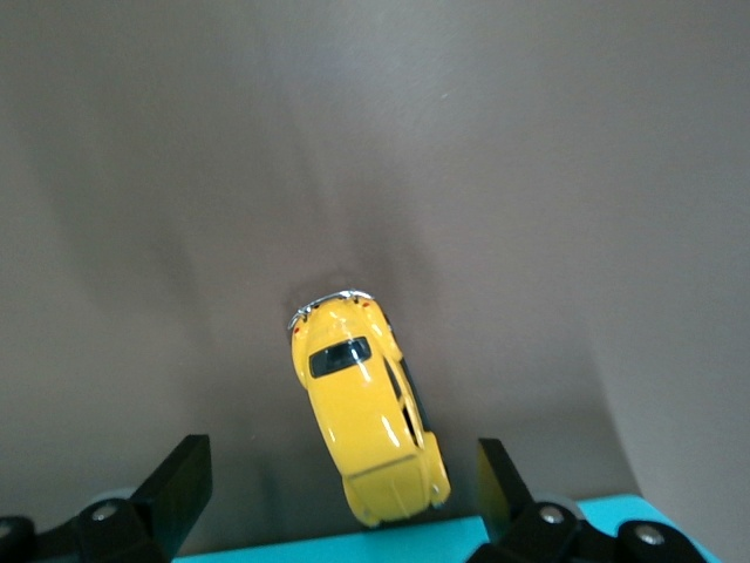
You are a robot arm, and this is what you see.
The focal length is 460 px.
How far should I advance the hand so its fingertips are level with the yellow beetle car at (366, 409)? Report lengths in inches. The yellow beetle car at (366, 409): 1.1 in.
